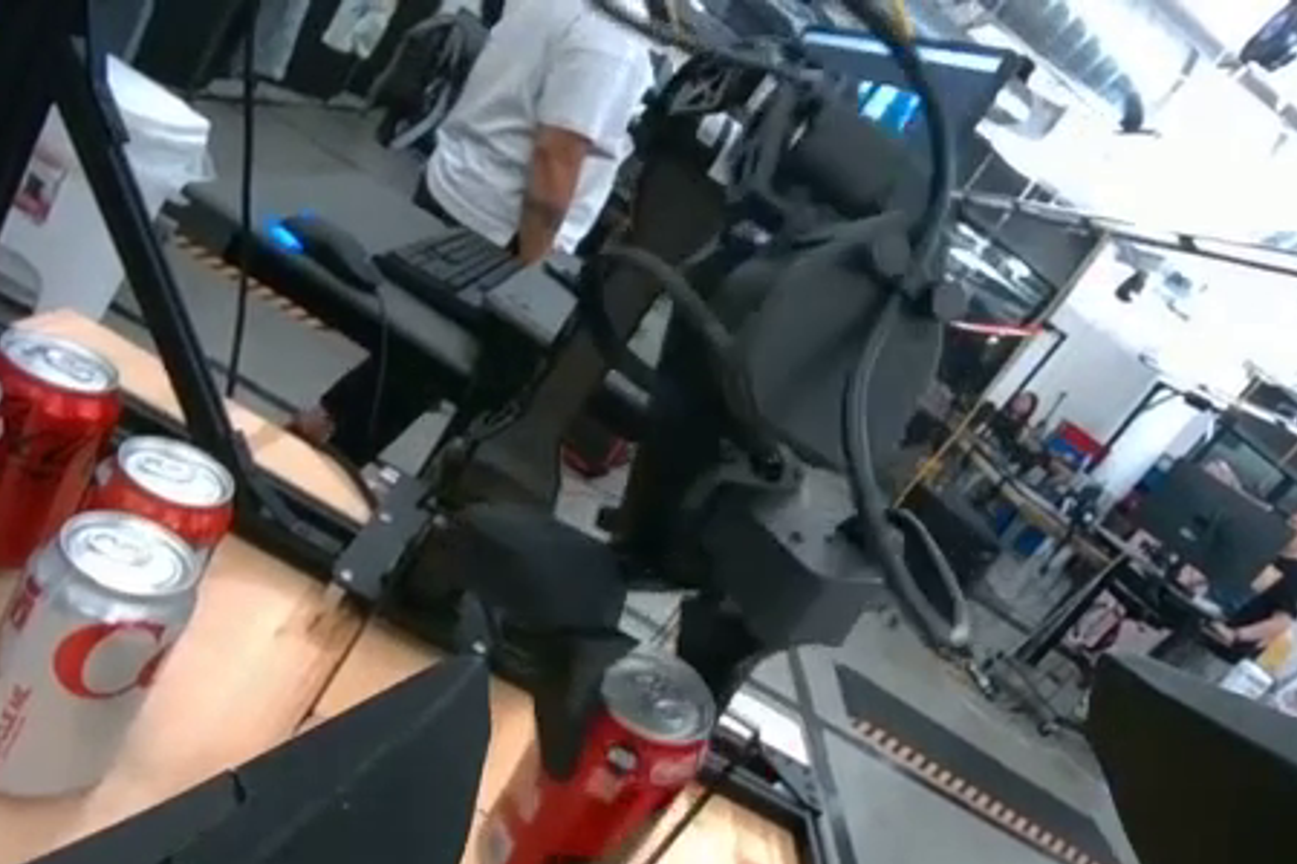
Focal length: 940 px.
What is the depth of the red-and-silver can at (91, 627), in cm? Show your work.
Actual size: about 13.1 cm
Edge pixels: (8, 793), (144, 522)
Apparent size = sqrt((144 - 8)^2 + (793 - 522)^2) = 303 px
Depth = focal length * actual size / apparent size = 940 * 13.1 / 303 = 40.6 cm
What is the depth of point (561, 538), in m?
0.33
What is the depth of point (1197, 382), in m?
5.02
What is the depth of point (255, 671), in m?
0.56
